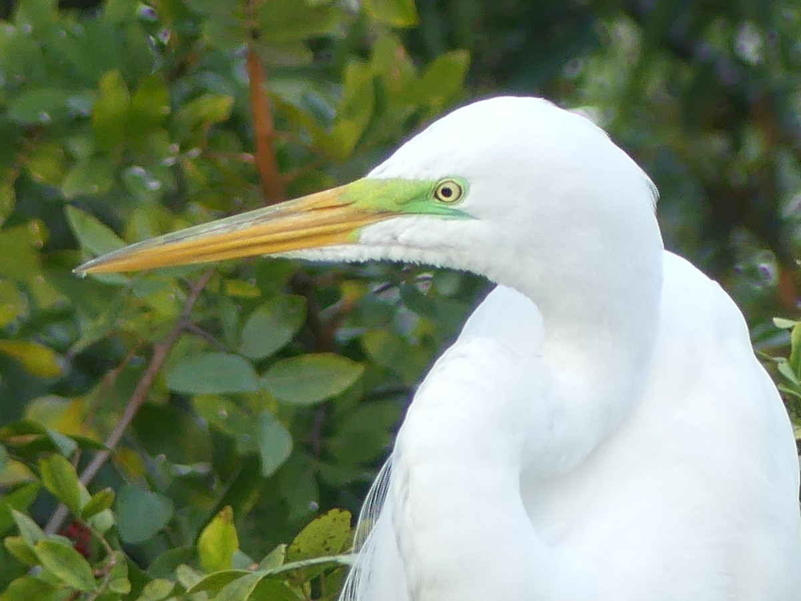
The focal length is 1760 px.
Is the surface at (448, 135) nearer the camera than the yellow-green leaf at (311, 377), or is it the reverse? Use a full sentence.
Of the surface at (448, 135) and the yellow-green leaf at (311, 377), the shallower in depth is the surface at (448, 135).
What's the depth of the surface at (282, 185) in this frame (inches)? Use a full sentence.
From where the picture was taken, the surface at (282, 185) is about 30 inches away.
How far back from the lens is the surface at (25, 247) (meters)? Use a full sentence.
From the lens, the surface at (25, 247) is about 0.75 meters away.
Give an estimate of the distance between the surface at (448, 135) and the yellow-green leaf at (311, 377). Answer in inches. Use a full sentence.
A straight line from the surface at (448, 135) to the yellow-green leaf at (311, 377) would be 6 inches long.
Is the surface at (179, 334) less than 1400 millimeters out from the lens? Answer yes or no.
Yes.
